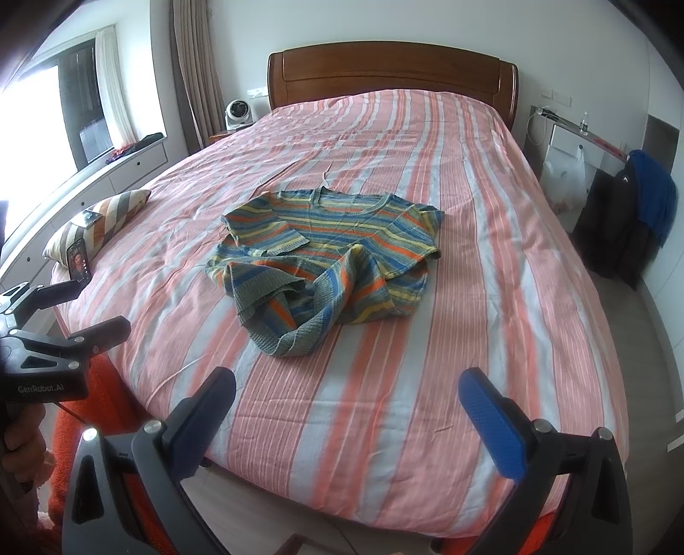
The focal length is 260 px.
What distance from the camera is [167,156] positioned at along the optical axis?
170.9cm

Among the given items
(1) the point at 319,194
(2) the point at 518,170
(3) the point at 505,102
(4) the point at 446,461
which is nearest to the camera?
(4) the point at 446,461

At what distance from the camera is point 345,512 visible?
0.198 metres

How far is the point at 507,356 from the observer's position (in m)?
0.278

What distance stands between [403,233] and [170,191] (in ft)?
2.520

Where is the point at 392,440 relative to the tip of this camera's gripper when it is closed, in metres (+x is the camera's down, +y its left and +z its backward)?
(0.111, -0.045, -0.100)

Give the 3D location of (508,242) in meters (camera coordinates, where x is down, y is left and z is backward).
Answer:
(-0.096, -0.312, -0.430)

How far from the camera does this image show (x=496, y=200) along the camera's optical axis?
52.2 cm

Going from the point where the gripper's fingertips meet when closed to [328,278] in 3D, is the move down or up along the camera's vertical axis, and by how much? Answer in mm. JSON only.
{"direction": "up", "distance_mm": 54}

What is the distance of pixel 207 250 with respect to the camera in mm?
441

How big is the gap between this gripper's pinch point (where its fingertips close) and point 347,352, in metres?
0.168

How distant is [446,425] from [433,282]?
210mm

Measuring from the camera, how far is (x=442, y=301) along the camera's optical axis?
1.139 feet

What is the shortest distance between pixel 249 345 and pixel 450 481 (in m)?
0.276

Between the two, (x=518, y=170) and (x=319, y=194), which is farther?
(x=518, y=170)

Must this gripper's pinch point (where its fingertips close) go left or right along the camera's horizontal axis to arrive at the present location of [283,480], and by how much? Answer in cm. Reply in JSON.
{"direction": "left", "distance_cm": 6.5}

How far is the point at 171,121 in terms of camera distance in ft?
5.255

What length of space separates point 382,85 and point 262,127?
835mm

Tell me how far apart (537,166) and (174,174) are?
1.907m

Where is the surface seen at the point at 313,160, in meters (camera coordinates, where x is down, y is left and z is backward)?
(-0.412, 0.101, -0.747)

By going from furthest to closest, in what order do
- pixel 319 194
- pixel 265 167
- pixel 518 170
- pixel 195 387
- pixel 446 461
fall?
1. pixel 518 170
2. pixel 265 167
3. pixel 319 194
4. pixel 195 387
5. pixel 446 461

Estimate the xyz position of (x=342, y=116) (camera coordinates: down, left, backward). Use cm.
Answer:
(-102.2, 1.8, -128.0)

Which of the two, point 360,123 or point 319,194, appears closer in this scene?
point 319,194

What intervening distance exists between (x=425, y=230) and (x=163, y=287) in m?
0.468

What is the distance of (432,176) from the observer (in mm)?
641

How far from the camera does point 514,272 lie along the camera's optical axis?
38.1 cm

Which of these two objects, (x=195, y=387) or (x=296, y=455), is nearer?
(x=296, y=455)
